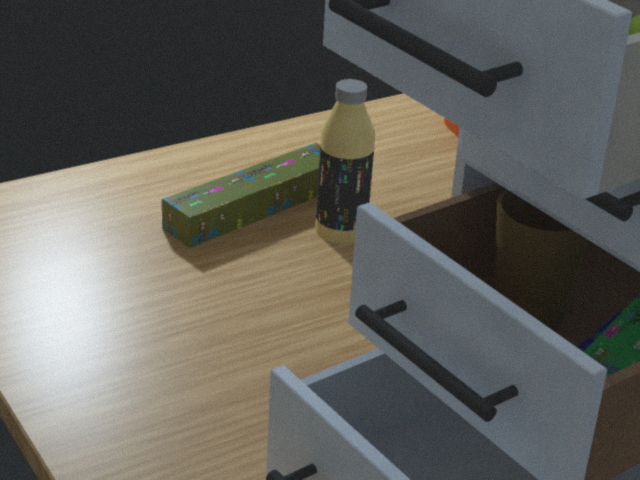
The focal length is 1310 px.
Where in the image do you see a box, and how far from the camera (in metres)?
(242, 197), 1.334 metres

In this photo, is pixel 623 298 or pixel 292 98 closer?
pixel 623 298

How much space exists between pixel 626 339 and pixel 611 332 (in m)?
0.012

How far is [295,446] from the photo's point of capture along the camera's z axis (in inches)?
37.97

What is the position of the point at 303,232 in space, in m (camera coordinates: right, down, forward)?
(-0.017, -0.008, 1.351)

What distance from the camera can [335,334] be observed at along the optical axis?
3.943 ft

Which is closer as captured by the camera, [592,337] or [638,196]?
[638,196]

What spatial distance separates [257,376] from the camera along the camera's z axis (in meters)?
1.143

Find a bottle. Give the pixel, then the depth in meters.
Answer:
[344, 163], 1.288 meters

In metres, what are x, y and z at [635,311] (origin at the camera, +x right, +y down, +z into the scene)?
(0.229, 0.052, 0.952)

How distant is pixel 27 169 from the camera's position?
10.188 feet

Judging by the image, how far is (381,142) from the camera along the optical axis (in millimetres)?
1530

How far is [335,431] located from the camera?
91.0cm

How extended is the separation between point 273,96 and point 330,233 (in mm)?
2215

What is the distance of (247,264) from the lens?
4.245ft

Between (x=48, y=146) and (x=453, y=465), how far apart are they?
233.9cm

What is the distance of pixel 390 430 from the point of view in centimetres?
107.0

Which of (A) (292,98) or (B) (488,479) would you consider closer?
(B) (488,479)

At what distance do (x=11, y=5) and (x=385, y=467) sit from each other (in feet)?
10.945
